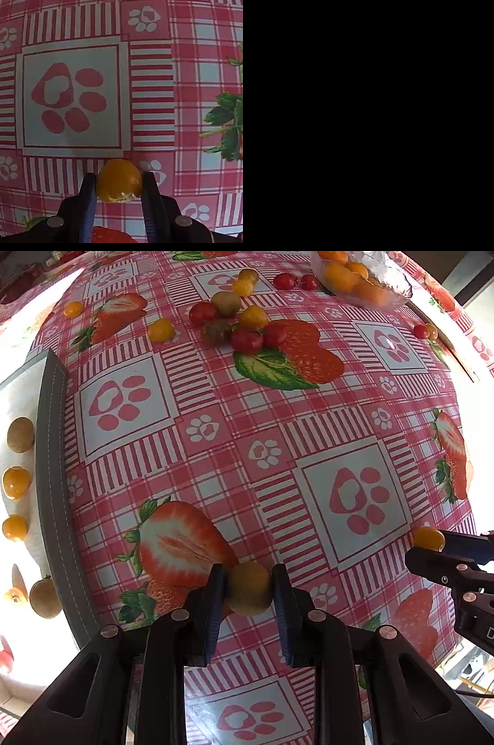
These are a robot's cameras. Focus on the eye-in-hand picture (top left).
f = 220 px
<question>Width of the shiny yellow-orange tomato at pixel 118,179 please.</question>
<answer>~2 centimeters.</answer>
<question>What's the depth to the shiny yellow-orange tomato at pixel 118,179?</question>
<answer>~11 centimeters.</answer>
